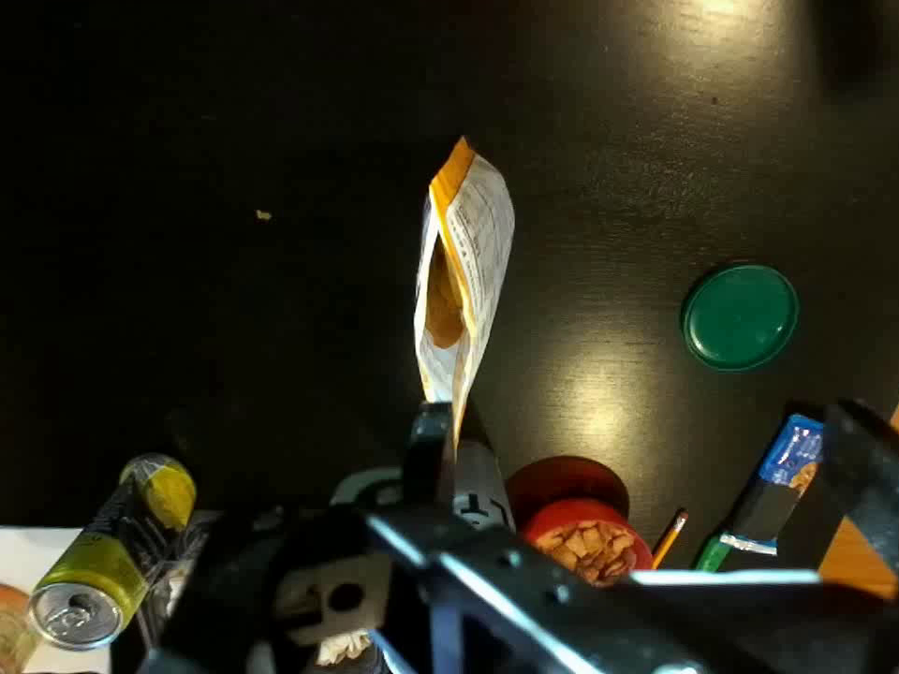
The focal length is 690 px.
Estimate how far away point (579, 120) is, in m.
0.454
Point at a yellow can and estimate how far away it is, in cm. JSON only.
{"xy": [90, 593], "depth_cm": 41.5}
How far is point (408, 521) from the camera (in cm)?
10.8
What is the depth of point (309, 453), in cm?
55.5
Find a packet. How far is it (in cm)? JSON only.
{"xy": [468, 204], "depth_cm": 32.3}
